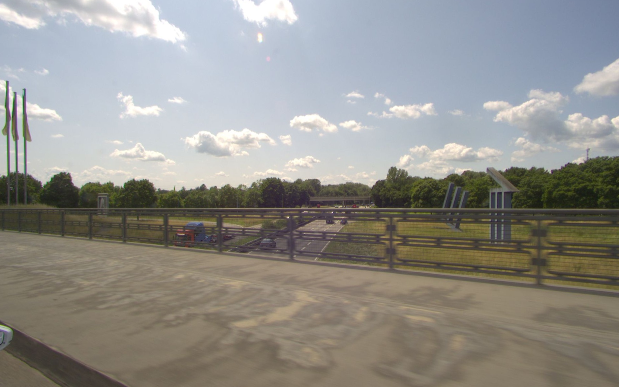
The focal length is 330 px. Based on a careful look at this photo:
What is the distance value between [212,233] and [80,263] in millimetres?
2824

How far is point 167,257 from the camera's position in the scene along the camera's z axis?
24.3ft

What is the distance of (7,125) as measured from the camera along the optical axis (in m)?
51.7

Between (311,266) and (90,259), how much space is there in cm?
3530

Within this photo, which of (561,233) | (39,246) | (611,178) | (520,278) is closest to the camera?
(561,233)

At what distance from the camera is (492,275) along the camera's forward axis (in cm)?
2980

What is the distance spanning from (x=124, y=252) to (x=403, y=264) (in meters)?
34.4

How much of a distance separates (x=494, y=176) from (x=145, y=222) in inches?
2609

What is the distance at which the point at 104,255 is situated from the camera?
25.4ft

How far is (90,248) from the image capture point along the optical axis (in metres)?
8.82

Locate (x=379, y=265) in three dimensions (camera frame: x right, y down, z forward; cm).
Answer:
(852, 846, 4040)

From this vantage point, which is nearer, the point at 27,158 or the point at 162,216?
the point at 162,216

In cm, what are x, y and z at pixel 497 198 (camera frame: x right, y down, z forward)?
(3449, 85, 6118)

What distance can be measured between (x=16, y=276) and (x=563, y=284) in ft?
93.4

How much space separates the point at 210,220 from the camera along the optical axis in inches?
329

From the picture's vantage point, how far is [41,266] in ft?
21.4

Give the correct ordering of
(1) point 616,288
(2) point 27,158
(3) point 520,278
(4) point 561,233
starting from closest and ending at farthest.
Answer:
1. (4) point 561,233
2. (1) point 616,288
3. (3) point 520,278
4. (2) point 27,158

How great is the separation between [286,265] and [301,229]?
35.9m

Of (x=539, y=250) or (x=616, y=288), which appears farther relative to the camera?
(x=616, y=288)

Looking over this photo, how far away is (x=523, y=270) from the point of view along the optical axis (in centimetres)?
3441

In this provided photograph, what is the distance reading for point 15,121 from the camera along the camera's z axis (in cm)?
5678

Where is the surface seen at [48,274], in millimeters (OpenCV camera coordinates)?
(-4669, 1389, 5837)
